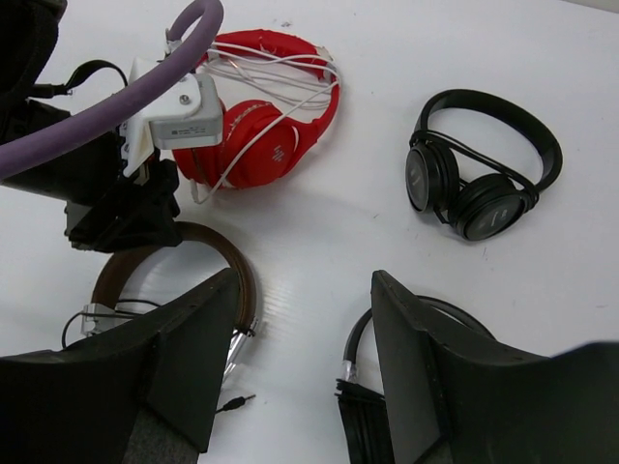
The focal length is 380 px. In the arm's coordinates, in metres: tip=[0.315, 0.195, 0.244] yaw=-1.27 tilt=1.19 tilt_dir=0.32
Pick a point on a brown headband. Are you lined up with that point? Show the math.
Brown headband: pixel (123, 263)
Where the gripper would land if it went straight down: (319, 322)
Error right in the image ≈ -0.187 m
Error up in the image ≈ 0.051 m
Image right, in the arm's axes = (cos(yaw), sin(yaw)) = (cos(-1.27), sin(-1.27)) = (0.296, -0.955)
Image up, in the arm's axes = (-sin(yaw), cos(yaw)) = (0.955, 0.296)
Move = error right * image right + error up * image up = -0.187 * (0.296, -0.955) + 0.051 * (0.955, 0.296) = (-0.007, 0.194) m
New position = tip + move = (0.315, 0.195) + (-0.007, 0.194) = (0.308, 0.389) m
Distance to move = sqrt((-0.007)^2 + 0.194^2) = 0.194 m
Lined up (within 0.02 m)? 0.194 >= 0.02, so no
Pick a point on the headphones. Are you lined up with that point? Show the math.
Headphones: pixel (488, 203)
Where the gripper would land if it went straight down: (319, 322)
Error right in the image ≈ 0.153 m
Error up in the image ≈ 0.100 m
Image right, in the arm's axes = (cos(yaw), sin(yaw)) = (cos(-1.27), sin(-1.27)) = (0.296, -0.955)
Image up, in the arm's axes = (-sin(yaw), cos(yaw)) = (0.955, 0.296)
Move = error right * image right + error up * image up = 0.153 * (0.296, -0.955) + 0.100 * (0.955, 0.296) = (0.141, -0.117) m
New position = tip + move = (0.315, 0.195) + (0.141, -0.117) = (0.456, 0.078) m
Distance to move = sqrt(0.141^2 + (-0.117)^2) = 0.183 m
Lined up (within 0.02 m)? 0.183 >= 0.02, so no
